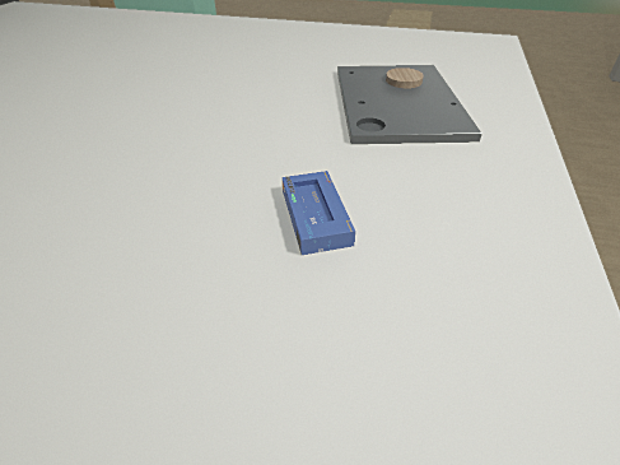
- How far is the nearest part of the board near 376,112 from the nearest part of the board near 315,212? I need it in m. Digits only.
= 0.067
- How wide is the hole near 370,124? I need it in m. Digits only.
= 0.028
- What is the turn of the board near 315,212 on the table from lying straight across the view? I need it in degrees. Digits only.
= 77
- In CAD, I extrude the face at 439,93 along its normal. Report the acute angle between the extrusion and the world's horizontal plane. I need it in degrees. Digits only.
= 90
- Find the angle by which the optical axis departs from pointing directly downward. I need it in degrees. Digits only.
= 47
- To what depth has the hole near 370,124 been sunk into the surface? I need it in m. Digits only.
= 0.006
